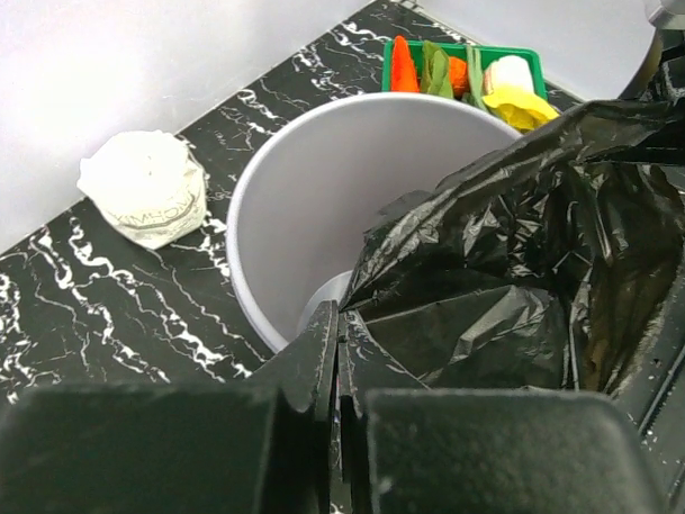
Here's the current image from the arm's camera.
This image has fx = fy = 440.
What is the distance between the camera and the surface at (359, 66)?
Depth: 769 mm.

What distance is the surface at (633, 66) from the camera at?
About 710 mm from the camera.

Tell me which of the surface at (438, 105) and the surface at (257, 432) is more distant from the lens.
The surface at (438, 105).

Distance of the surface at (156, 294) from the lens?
Close to 563 mm.

